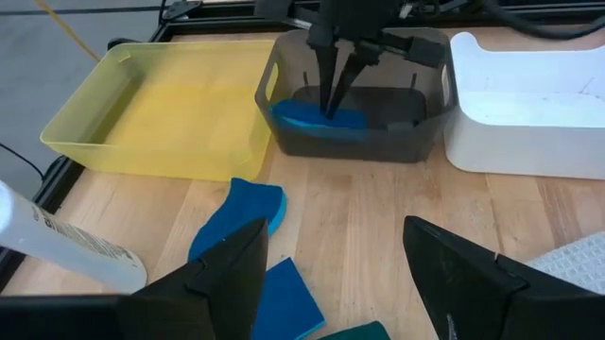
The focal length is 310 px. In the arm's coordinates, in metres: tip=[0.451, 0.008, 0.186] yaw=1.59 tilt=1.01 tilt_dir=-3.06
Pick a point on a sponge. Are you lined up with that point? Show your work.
Sponge: at (317, 117)
Where the gripper would land if lowered straight down: (341, 331)
Error right in the image ≈ -0.011 m
Error up in the image ≈ 0.204 m
Image right, in the arm's axes = (cos(yaw), sin(yaw)) = (cos(1.59), sin(1.59)) = (-0.019, 1.000)
Image up, in the arm's axes = (-sin(yaw), cos(yaw)) = (-1.000, -0.019)
Move = error right · image right + error up · image up = -0.011 · (-0.019, 1.000) + 0.204 · (-1.000, -0.019) = (-0.204, -0.015) m
Target = tip + move = (0.451, 0.008) + (-0.204, -0.015) = (0.247, -0.007) m
Distance to move = √((-0.204)² + (-0.015)²) = 0.205 m
Lined up (within 0.02 m)? 0.205 ≥ 0.02, so no
